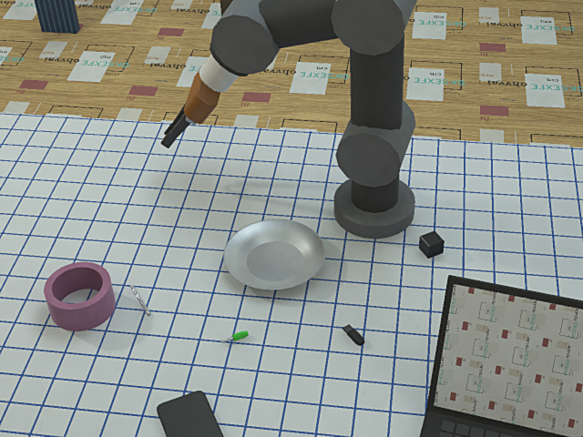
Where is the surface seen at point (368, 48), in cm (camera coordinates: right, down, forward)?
(10.7, -23.5, 128.0)

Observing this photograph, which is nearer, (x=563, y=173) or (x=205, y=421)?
(x=205, y=421)

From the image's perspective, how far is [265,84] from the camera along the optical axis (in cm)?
293.7

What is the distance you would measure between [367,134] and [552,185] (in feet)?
1.324

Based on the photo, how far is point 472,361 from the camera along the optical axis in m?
1.197

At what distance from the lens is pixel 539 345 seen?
1.166 m

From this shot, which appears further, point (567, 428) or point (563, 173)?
point (563, 173)

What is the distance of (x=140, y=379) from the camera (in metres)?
1.303

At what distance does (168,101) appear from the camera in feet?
9.454

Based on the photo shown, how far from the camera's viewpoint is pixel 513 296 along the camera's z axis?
45.67 inches

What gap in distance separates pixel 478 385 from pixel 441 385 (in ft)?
0.159

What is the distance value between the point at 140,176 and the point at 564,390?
830mm

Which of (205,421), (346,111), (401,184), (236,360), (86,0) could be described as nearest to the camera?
(205,421)

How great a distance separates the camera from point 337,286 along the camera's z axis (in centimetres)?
142.6

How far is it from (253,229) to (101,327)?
0.960 ft

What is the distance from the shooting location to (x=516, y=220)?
152.5 centimetres

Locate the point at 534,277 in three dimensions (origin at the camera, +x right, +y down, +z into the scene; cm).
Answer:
(37.5, 9.1, 142.7)
